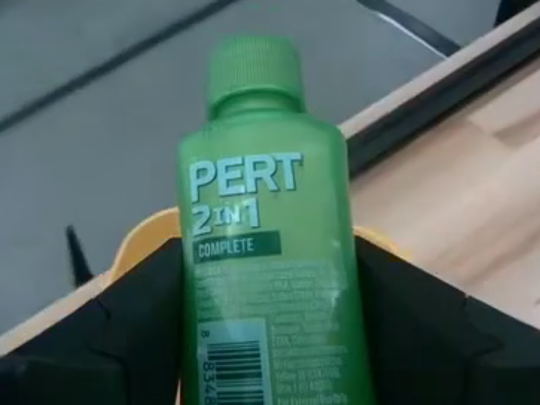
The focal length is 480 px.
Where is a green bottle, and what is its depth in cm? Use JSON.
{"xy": [275, 364], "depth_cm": 8.2}
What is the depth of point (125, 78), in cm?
185.0
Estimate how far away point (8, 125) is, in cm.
184.7
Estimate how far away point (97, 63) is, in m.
1.944
